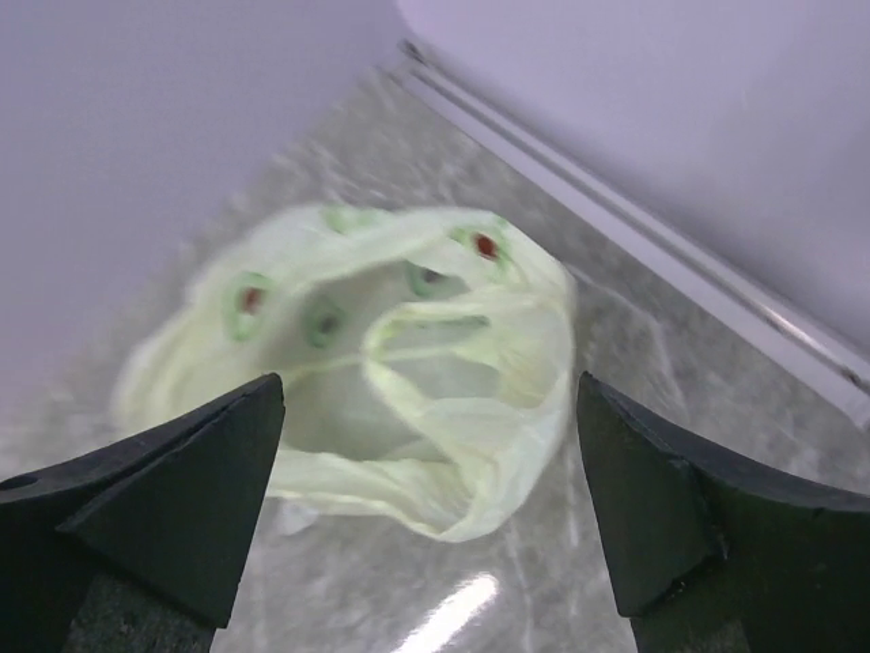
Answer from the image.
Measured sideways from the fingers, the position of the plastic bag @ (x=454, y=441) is 0.010 meters to the right.
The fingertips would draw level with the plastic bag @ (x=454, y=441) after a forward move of 0.063 meters.
